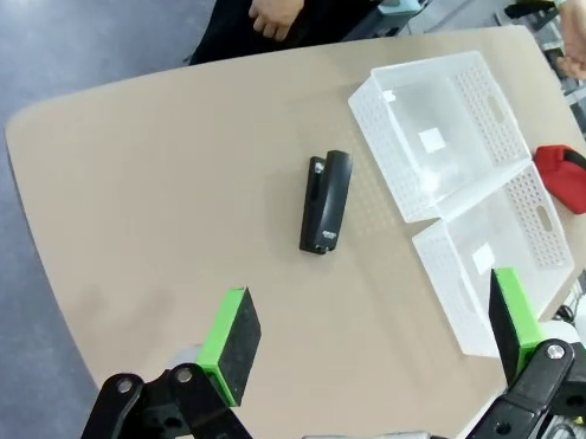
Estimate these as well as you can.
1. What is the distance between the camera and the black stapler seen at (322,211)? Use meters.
0.466 meters
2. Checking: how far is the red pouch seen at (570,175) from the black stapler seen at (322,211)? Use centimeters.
59.8 centimeters
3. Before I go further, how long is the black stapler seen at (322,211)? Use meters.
0.118 meters
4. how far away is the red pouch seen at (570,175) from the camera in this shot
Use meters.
0.791 meters
